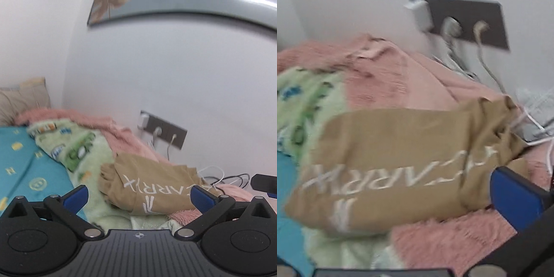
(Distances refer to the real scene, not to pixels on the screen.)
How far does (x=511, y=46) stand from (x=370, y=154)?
1.120 ft

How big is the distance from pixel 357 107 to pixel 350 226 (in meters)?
0.300

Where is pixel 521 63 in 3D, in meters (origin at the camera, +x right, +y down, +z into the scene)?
(0.184, -0.124, 0.591)

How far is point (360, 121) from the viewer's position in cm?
42.2

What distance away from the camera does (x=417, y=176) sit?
0.336m

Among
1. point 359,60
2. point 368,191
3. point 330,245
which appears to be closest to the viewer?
point 368,191

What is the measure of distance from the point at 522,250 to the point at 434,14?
683 millimetres

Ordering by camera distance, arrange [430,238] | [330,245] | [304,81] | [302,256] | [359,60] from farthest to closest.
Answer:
1. [304,81]
2. [359,60]
3. [302,256]
4. [330,245]
5. [430,238]

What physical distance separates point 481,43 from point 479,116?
30.9cm

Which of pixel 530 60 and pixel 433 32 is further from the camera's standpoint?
pixel 433 32

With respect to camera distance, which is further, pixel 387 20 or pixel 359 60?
pixel 387 20

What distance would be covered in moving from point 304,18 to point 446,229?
1.379m

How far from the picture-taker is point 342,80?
0.715 metres

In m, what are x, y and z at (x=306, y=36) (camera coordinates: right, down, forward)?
(-0.496, -0.461, 1.542)

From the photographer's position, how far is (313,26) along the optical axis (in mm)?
1385

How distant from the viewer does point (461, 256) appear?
0.266m

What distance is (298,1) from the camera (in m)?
1.363

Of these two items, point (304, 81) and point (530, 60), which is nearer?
point (530, 60)

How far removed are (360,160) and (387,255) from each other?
11.3cm

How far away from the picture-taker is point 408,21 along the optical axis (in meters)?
0.795

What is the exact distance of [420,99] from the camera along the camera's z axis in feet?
1.758

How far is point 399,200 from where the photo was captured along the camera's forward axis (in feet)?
1.045

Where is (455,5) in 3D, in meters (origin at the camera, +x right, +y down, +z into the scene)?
(0.078, -0.245, 0.632)
